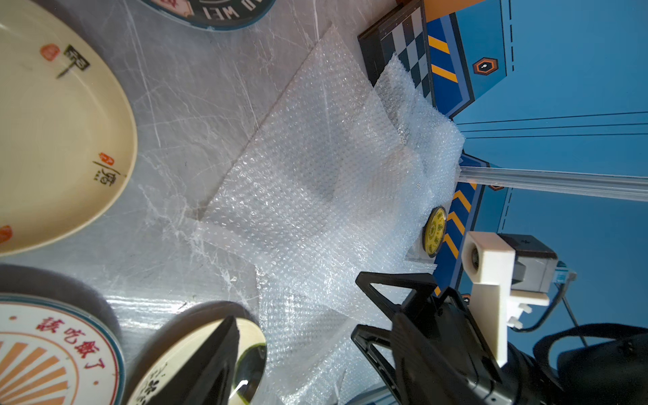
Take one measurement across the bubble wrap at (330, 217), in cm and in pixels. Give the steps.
Actual size ≈ 45.2 cm
Endpoints: (268, 345), (403, 68)
Size in the image = √((403 − 268)² + (345 − 68)²) = 308 px
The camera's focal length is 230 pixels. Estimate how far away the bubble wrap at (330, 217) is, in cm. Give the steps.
Distance = focal length × actual size ÷ size in the image = 230 × 45.2 ÷ 308 = 33.8 cm
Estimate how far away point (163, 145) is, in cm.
20.6
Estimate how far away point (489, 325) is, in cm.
18.5
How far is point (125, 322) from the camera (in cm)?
20.5
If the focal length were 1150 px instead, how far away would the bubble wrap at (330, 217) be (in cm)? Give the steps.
Distance = focal length × actual size ÷ size in the image = 1150 × 45.2 ÷ 308 = 168.8 cm
